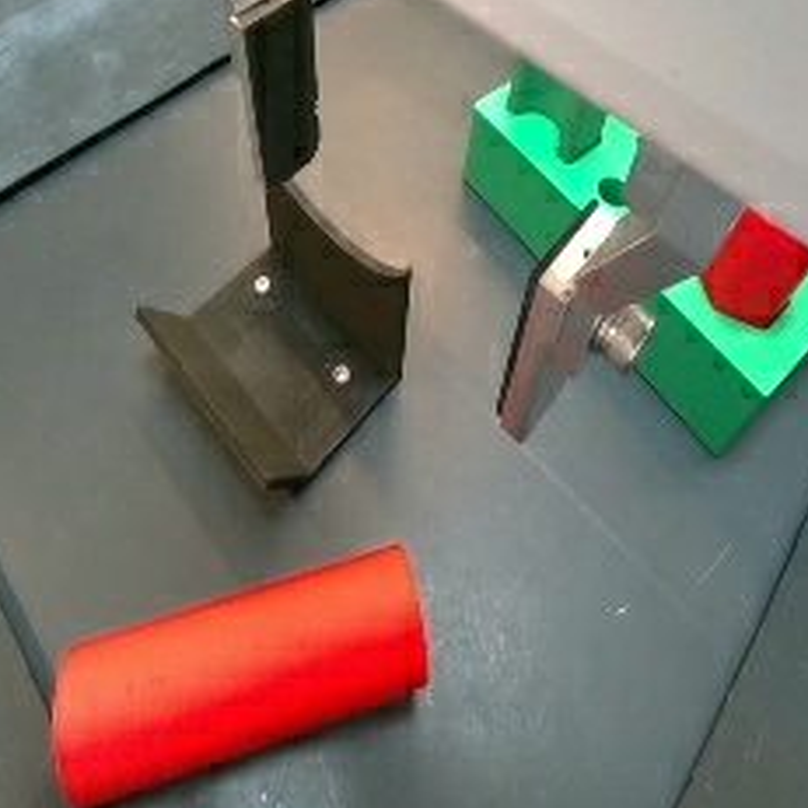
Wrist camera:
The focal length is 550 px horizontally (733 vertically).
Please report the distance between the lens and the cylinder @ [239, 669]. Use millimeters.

About 222 mm from the camera.

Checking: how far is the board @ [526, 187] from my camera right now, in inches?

Somewhere near 14.7 in.

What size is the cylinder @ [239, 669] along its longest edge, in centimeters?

Maybe 15.2 cm.

